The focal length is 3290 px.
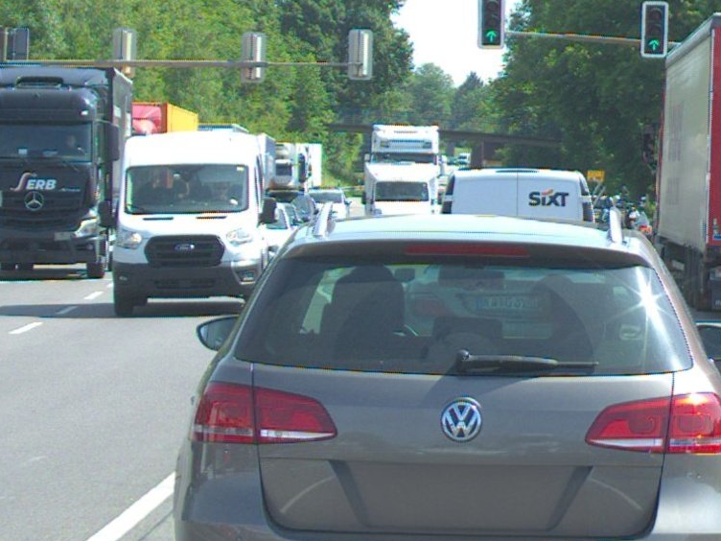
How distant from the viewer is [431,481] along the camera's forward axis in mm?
9113

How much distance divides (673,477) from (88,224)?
5184 cm

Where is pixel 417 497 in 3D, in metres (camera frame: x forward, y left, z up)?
(9.14, -0.16, -0.63)

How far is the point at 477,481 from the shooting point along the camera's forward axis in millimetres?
9113

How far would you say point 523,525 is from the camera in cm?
905

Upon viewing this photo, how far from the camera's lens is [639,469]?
903 cm

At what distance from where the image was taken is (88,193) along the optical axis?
6052 cm

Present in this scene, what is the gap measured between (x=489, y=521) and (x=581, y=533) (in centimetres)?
27

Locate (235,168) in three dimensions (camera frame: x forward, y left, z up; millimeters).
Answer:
(45802, 1733, 1408)

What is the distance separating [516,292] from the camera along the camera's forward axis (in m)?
9.20

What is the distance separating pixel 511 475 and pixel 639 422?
0.38m

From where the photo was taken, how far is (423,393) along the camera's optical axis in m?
9.13

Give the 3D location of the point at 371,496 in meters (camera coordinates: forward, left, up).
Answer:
(9.13, -0.03, -0.62)

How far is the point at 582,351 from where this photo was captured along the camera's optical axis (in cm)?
910

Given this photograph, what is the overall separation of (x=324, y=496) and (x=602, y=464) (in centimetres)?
77

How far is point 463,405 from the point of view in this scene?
9.11 meters
